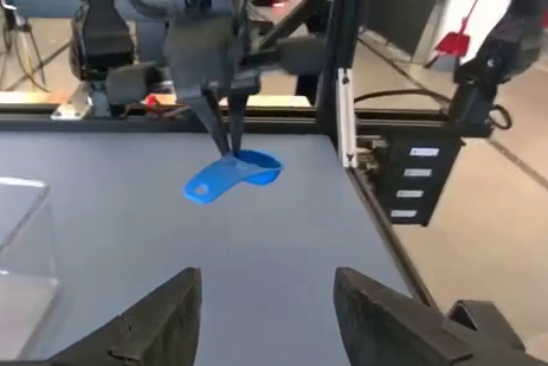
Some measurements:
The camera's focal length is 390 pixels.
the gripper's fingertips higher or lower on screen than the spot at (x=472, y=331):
higher
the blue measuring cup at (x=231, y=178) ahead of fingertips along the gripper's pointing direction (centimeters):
26.1
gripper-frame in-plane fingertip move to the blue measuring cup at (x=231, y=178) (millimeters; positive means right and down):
-14, 34
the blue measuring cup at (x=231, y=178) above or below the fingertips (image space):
above
